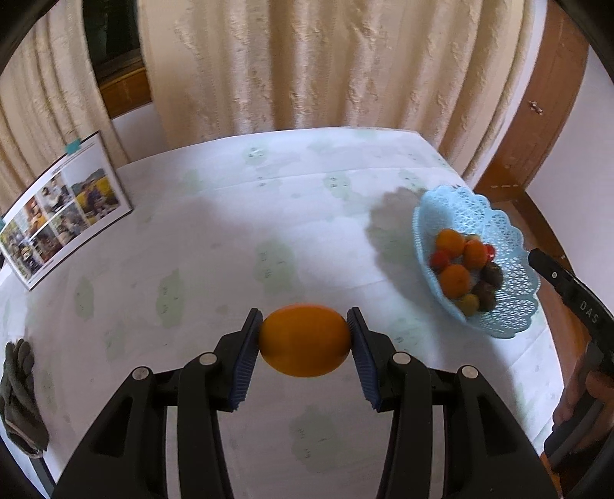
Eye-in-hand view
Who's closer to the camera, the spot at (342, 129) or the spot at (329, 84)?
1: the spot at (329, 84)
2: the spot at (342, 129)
2: the spot at (342, 129)
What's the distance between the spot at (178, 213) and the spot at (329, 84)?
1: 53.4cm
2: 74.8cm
1: 53.4cm
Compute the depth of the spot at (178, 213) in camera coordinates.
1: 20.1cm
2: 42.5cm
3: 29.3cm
3: 29.3cm
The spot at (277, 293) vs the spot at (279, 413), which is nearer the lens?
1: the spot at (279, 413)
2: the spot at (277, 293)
1: the spot at (279, 413)
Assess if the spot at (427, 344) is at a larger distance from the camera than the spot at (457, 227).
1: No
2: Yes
1: No
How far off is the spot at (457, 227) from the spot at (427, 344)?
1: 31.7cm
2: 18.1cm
2: 18.1cm
